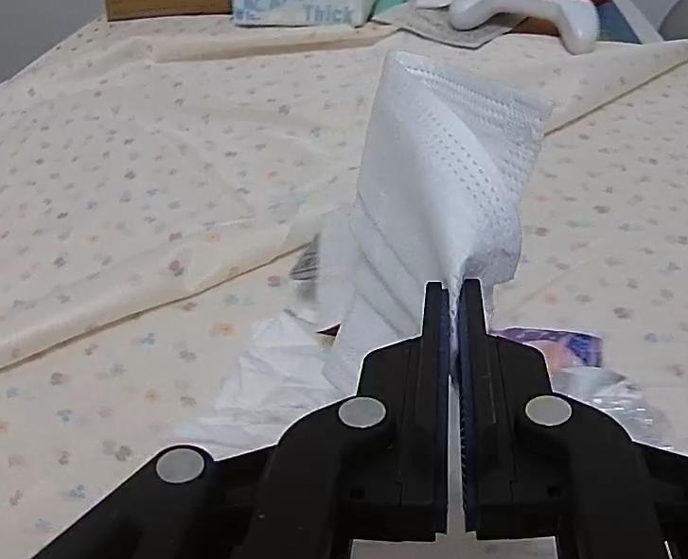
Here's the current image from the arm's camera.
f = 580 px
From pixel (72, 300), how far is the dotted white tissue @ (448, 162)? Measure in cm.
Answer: The segment joining pixel (72, 300) and the dotted white tissue @ (448, 162) has a length of 21.8 cm.
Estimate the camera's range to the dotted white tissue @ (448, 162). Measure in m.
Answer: Along the camera's viewing axis, the dotted white tissue @ (448, 162) is 0.133 m out.
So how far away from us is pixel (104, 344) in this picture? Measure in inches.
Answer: Pixel (104, 344) appears at a camera distance of 10.9 in.
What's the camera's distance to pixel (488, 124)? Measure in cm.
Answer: The z-distance from the camera to pixel (488, 124) is 14.0 cm.
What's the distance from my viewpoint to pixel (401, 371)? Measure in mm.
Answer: Relative to the camera, pixel (401, 371) sits at a depth of 97 mm.
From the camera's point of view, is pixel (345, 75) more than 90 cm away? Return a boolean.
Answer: false
